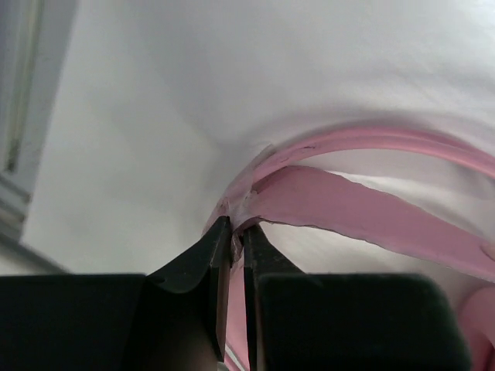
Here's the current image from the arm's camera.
Query: Is the pink headband on the gripper's right or left side?
Result: Right
Query: In this picture, how far from the camera is the pink headband?
Result: About 0.158 metres
